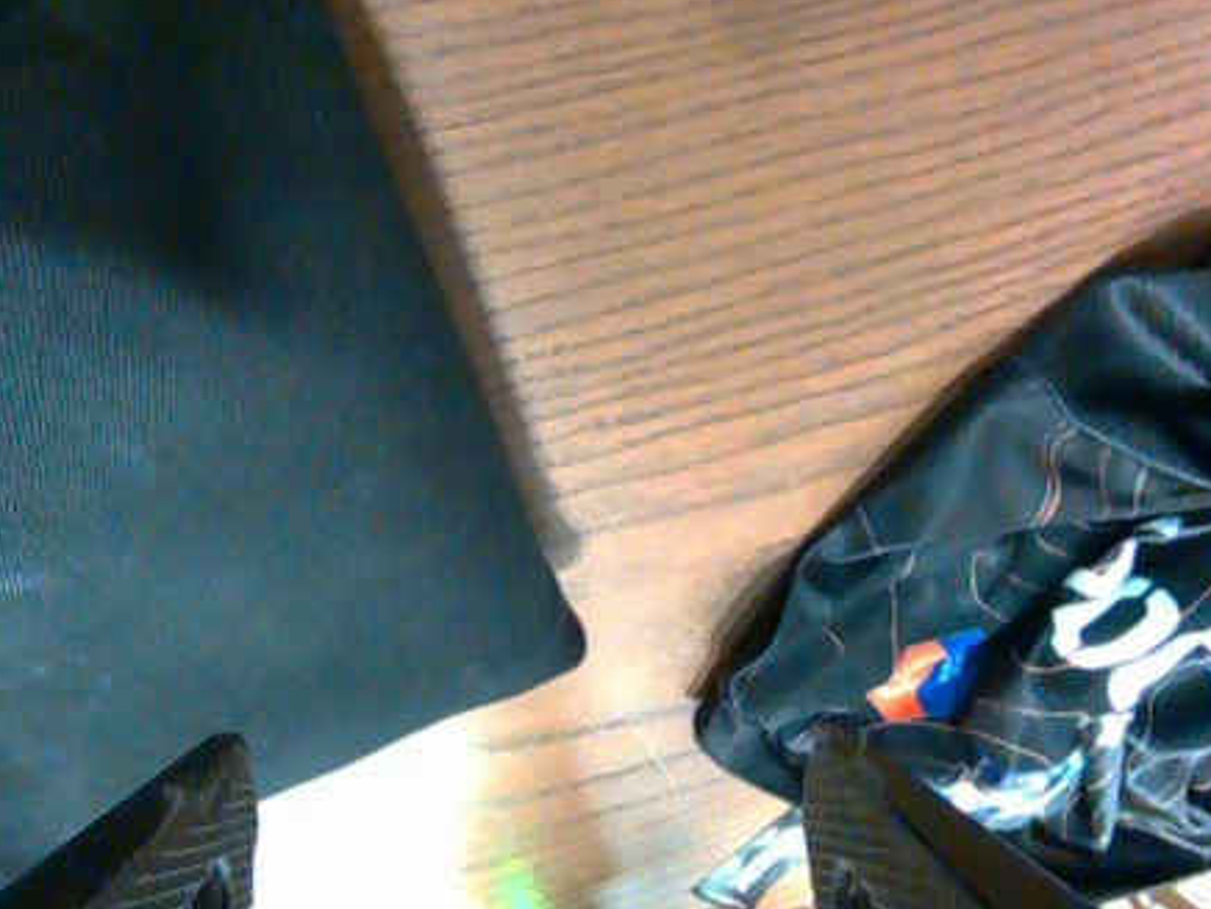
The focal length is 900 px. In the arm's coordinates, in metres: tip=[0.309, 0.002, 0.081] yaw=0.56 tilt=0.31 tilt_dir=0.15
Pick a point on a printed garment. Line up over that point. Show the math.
Printed garment: at (1098, 615)
Where the gripper would land: (397, 434)
Error right in the picture ≈ 0.186 m
Error up in the picture ≈ -0.081 m
Picture right, in the arm's axes = (cos(yaw), sin(yaw)) = (cos(0.56), sin(0.56)) = (0.847, 0.531)
Picture up, in the arm's axes = (-sin(yaw), cos(yaw)) = (-0.531, 0.847)
Move = error right · picture right + error up · picture up = 0.186 · (0.847, 0.531) + (-0.081) · (-0.531, 0.847) = (0.201, 0.030) m
New position = tip + move = (0.309, 0.002) + (0.201, 0.030) = (0.510, 0.032) m
Length of the move = √(0.201² + 0.030²) = 0.203 m
Lined up before the move (within 0.02 m)? 0.203 ≥ 0.02, so no
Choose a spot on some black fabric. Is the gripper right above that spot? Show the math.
Black fabric: at (84, 515)
Where the gripper would land: (397, 434)
Error right in the picture ≈ -0.055 m
Error up in the picture ≈ -0.008 m
Picture right, in the arm's axes = (cos(yaw), sin(yaw)) = (cos(0.56), sin(0.56)) = (0.847, 0.531)
Picture up, in the arm's axes = (-sin(yaw), cos(yaw)) = (-0.531, 0.847)
Move = error right · picture right + error up · picture up = -0.055 · (0.847, 0.531) + (-0.008) · (-0.531, 0.847) = (-0.042, -0.036) m
New position = tip + move = (0.309, 0.002) + (-0.042, -0.036) = (0.267, -0.034) m
Length of the move = √((-0.042)² + (-0.036)²) = 0.055 m
Lined up (within 0.02 m)? 0.055 ≥ 0.02, so no
